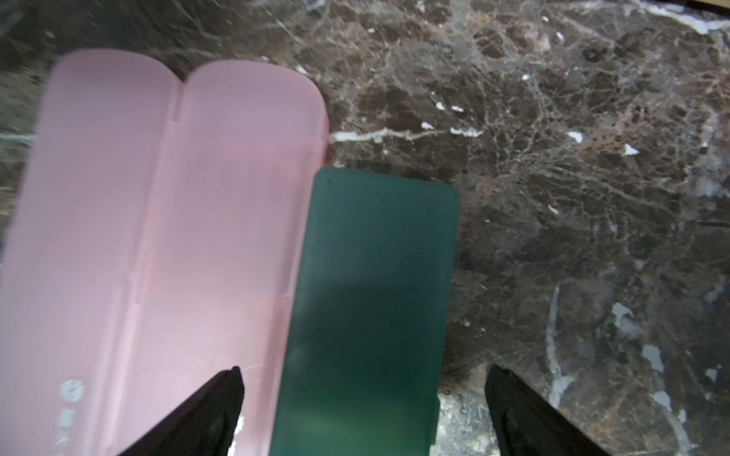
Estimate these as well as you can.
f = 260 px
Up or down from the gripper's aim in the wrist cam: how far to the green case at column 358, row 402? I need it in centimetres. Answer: Down 1.9 cm
